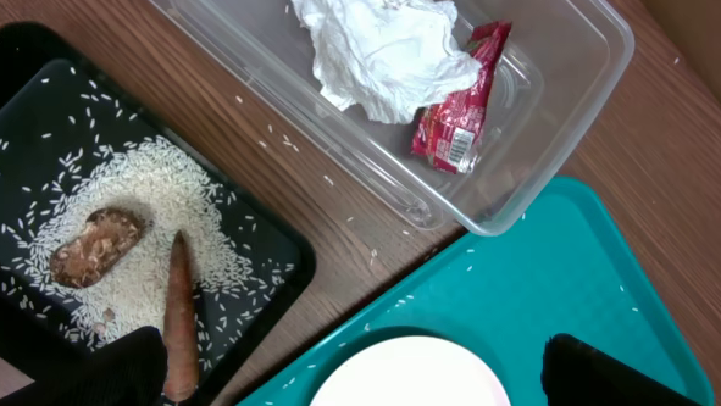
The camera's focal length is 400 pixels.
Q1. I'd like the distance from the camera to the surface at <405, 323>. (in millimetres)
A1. 345 millimetres

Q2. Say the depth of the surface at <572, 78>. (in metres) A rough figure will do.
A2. 0.32 metres

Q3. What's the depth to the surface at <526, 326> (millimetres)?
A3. 367 millimetres

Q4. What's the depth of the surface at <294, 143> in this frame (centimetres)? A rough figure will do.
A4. 33 centimetres

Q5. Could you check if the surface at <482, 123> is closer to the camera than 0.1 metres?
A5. no

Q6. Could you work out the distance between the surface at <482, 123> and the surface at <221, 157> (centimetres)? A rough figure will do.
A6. 22 centimetres

